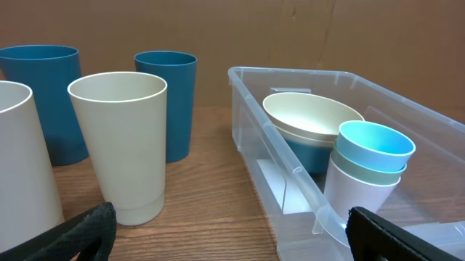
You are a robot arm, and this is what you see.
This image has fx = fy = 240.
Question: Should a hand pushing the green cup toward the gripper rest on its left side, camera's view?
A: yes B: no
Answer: B

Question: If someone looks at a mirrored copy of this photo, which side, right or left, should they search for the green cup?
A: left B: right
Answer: A

